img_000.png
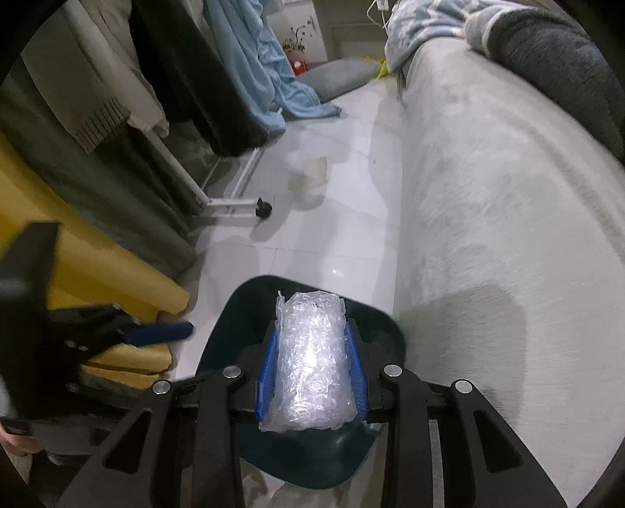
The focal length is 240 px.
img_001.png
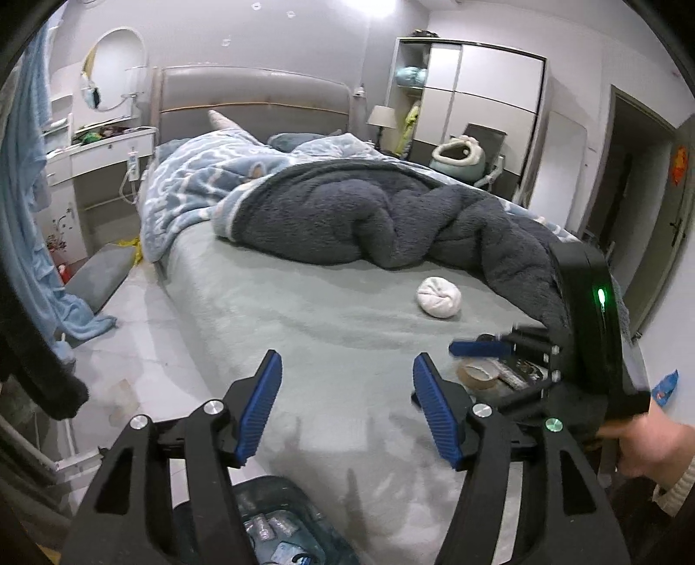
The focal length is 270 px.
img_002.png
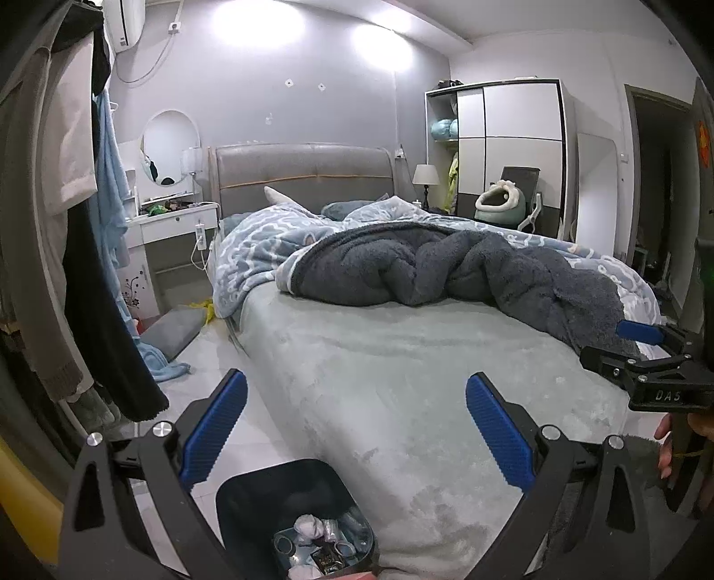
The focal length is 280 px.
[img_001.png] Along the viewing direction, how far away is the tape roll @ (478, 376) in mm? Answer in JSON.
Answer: {"result_mm": 274}
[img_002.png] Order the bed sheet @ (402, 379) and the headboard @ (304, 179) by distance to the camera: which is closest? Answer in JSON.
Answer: {"result": "bed sheet"}
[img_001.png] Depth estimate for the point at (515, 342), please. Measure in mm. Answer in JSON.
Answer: {"result_mm": 196}
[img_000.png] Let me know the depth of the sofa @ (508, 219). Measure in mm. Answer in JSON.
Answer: {"result_mm": 107}
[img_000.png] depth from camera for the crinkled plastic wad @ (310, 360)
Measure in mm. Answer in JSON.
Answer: {"result_mm": 93}
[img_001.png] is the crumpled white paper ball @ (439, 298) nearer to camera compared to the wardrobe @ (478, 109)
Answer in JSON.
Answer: {"result": true}
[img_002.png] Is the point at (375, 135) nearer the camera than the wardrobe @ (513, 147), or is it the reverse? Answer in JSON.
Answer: {"result": "wardrobe @ (513, 147)"}
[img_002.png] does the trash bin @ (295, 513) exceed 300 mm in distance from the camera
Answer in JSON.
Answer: {"result": true}
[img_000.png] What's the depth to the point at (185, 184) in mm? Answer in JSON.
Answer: {"result_mm": 622}
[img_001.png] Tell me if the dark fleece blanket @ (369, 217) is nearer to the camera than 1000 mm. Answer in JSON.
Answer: {"result": true}
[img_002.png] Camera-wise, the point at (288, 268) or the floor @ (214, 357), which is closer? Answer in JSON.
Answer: {"result": "point at (288, 268)"}
